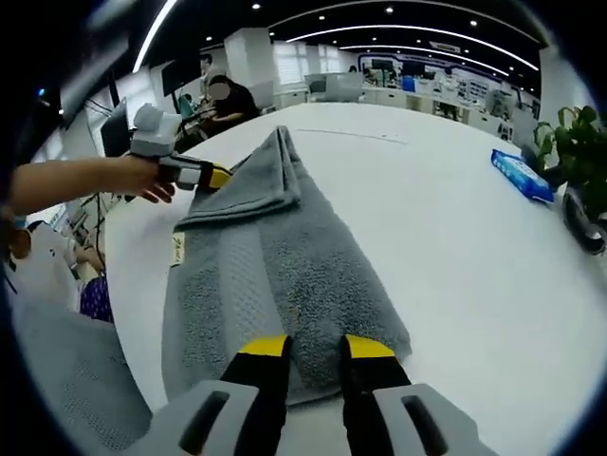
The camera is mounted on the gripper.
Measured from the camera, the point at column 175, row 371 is 0.092 m away.
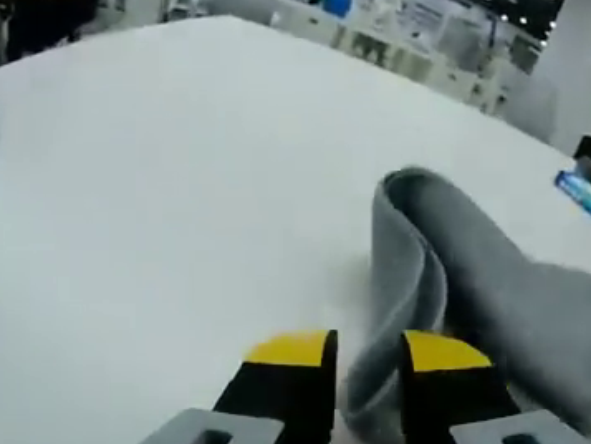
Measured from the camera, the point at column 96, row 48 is 0.448 m away.
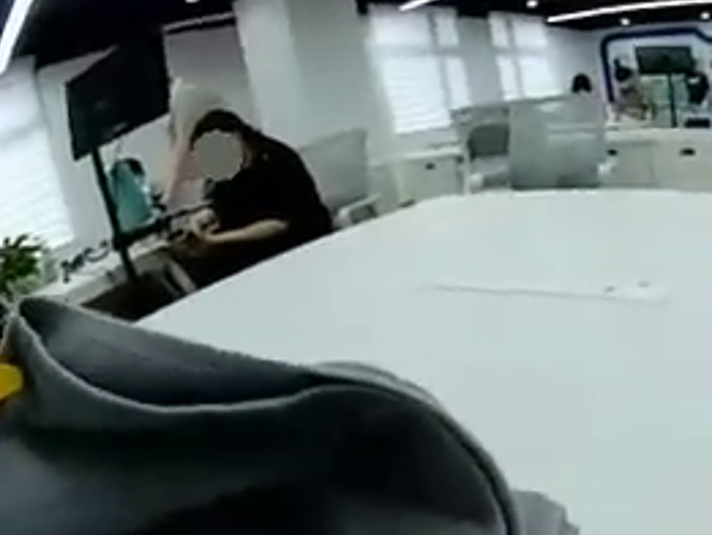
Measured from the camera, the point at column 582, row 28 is 6.037 m away.
